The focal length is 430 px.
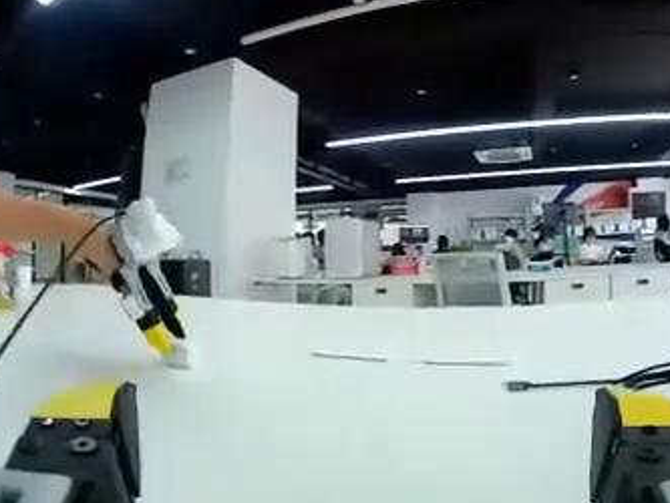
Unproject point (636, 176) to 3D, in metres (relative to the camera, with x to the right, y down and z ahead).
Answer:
(4.538, -1.040, 5.166)

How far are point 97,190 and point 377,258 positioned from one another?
16.002ft

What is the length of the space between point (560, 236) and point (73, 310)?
5.943 metres

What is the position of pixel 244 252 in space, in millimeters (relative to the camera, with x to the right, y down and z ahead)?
(-742, 15, 3440)

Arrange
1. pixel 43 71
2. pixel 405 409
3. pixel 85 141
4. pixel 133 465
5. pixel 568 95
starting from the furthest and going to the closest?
pixel 85 141
pixel 568 95
pixel 43 71
pixel 405 409
pixel 133 465

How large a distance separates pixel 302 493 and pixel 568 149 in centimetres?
624.5

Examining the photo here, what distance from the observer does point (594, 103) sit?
4098 mm

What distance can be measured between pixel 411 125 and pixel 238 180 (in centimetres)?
262.6

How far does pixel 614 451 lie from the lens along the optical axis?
0.243 ft

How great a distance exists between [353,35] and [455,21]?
87.6 cm

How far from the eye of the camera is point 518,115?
181.61 inches

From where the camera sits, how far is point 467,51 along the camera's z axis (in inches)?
133.56

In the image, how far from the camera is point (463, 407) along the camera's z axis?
38.9 cm

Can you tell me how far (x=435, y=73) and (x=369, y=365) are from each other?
3.886m

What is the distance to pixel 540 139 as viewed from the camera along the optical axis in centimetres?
505.7

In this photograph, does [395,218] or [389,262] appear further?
[395,218]

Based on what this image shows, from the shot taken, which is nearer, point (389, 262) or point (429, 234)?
point (389, 262)

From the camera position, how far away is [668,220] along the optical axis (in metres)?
3.751

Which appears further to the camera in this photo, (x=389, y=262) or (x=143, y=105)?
(x=143, y=105)

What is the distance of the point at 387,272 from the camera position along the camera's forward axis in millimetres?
3223

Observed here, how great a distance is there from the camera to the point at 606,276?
2.105 m

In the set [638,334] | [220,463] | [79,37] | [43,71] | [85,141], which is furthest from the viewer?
[85,141]

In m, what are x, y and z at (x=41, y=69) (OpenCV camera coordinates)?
(-3.007, -1.717, 3.228)
